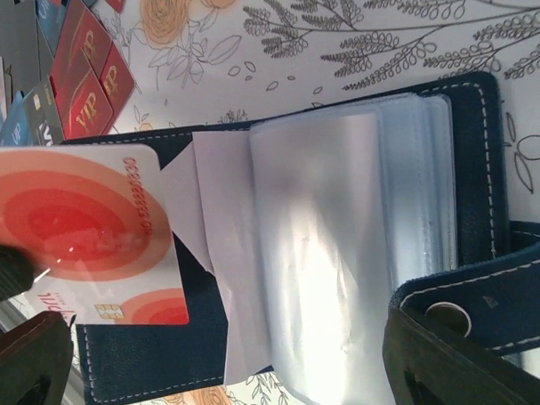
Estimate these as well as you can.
Q: Am I supposed to move up or down in my camera frame to point at the large red card at (84, 37)?
Options: down | up
A: up
Q: Is it a move to the right to line the TCP up with the navy card holder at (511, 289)?
Options: Yes | No
A: Yes
Q: What's the left-right separation from the fingertips to the large red card at (84, 37)?
Options: right by 3.7 inches | left by 3.7 inches
A: left by 3.7 inches
Q: Along the tool's pointing axis, how far past the tip is the large red card at (84, 37)?
Options: 7.2 inches | 3.6 inches
A: 7.2 inches
